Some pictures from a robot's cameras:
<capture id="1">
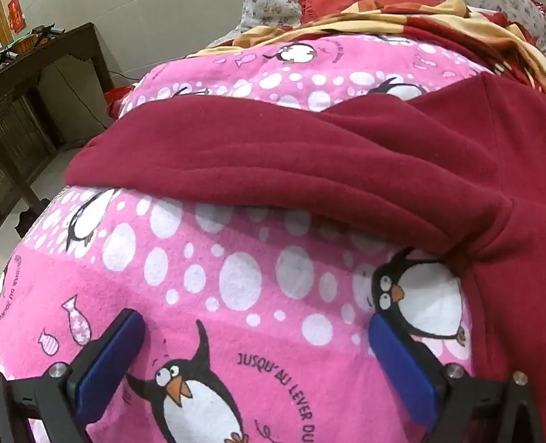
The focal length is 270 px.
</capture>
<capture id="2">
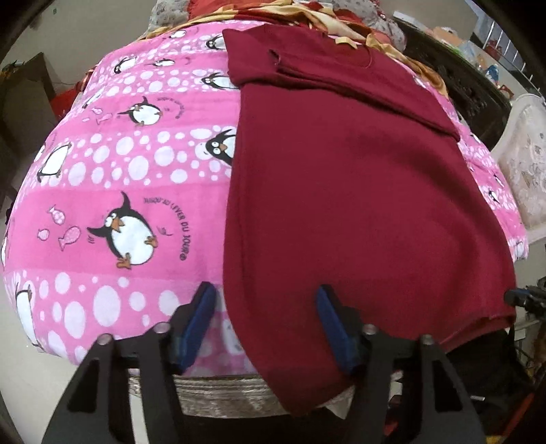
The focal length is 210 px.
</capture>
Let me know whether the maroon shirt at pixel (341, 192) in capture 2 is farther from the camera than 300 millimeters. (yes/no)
no

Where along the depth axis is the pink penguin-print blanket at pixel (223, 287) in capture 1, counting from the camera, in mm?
The camera is 108 millimeters from the pink penguin-print blanket at pixel (223, 287) in capture 1.

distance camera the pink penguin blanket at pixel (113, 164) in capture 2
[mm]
That's 138 millimeters.

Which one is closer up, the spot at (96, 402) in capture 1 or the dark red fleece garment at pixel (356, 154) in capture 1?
Should be the spot at (96, 402) in capture 1.

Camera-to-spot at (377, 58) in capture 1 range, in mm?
I'd estimate 195 millimeters.

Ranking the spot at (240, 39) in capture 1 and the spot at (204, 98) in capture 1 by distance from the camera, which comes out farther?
Probably the spot at (240, 39) in capture 1.

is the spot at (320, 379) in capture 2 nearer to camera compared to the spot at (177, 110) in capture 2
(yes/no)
yes

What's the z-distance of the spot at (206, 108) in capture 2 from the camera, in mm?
About 185 millimeters.

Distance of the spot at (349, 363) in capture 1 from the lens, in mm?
The depth is 91 millimeters.

